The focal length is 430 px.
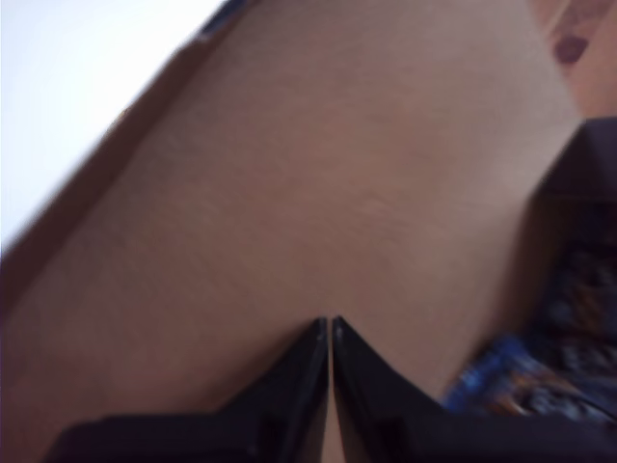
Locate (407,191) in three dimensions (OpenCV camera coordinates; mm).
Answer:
(32, -16, 150)

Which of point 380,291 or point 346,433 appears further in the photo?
point 380,291

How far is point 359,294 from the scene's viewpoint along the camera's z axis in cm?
14.0

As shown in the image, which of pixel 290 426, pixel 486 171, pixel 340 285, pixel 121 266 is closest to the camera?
pixel 290 426

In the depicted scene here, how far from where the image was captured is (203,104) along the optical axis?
110mm

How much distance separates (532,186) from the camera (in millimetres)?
189

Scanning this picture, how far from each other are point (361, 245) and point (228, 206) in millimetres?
46

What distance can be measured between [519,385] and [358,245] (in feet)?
0.300

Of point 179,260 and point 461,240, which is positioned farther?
point 461,240

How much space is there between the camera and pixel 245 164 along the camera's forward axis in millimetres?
118

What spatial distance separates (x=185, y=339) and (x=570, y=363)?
147 millimetres

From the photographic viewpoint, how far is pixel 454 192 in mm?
164

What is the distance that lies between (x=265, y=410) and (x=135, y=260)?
5.0 centimetres

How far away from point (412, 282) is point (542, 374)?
0.069 metres

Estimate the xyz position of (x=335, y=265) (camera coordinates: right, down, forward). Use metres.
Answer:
(0.006, 0.009, 0.134)

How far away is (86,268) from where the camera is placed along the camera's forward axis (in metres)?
0.100

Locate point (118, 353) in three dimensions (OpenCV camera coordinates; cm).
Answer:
(-4.8, 2.8, 10.6)

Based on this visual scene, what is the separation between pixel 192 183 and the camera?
4.38 inches

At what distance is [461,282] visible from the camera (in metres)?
0.172

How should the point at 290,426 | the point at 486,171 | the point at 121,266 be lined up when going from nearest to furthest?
1. the point at 290,426
2. the point at 121,266
3. the point at 486,171

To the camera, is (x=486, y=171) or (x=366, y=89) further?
(x=486, y=171)

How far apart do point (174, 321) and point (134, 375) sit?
0.016 metres

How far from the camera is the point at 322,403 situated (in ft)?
0.369
